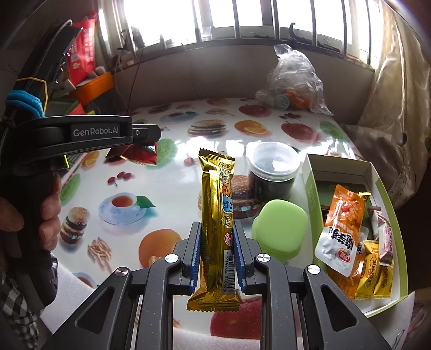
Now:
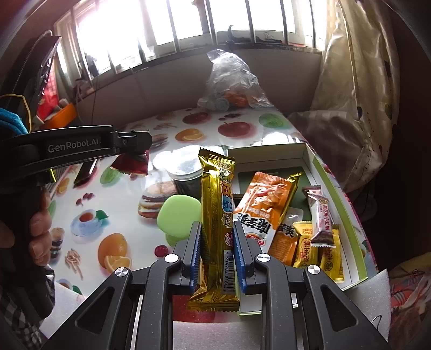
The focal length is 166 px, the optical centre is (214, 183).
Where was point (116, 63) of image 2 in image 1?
[166, 38]
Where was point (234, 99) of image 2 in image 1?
[295, 99]
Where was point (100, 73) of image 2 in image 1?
[146, 45]
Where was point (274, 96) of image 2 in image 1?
[327, 103]
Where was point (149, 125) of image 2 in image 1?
[199, 108]
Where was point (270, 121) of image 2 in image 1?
[330, 130]
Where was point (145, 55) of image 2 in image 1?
[200, 35]
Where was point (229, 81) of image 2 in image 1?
[293, 80]
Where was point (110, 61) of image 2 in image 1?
[160, 34]
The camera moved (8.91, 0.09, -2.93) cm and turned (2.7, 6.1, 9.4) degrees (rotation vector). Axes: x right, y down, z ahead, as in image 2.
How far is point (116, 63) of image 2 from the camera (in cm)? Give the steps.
In image 1: (166, 38)
Lens distortion: too large to triangulate
Depth by eye ≈ 45.4 cm
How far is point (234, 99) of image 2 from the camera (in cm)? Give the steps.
In image 1: (295, 99)
Lens distortion: too large to triangulate
Depth by eye ≈ 46.5 cm
